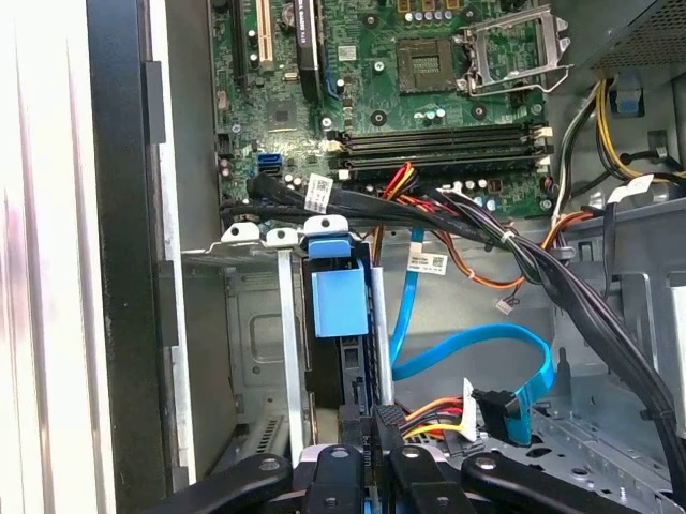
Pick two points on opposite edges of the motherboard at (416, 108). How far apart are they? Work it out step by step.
Actual size ≈ 24.3 cm
Edge pixels: (215, 108), (545, 108)
Apparent size = 545 − 215 = 330 px
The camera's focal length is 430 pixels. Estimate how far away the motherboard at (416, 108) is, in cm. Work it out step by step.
Depth = focal length × actual size / apparent size = 430 × 24.3 / 330 = 31.7 cm
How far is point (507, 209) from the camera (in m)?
0.314
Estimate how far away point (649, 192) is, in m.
0.222
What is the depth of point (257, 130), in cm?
31.2
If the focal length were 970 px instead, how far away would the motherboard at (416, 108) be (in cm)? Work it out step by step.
Depth = focal length × actual size / apparent size = 970 × 24.3 / 330 = 71.4 cm
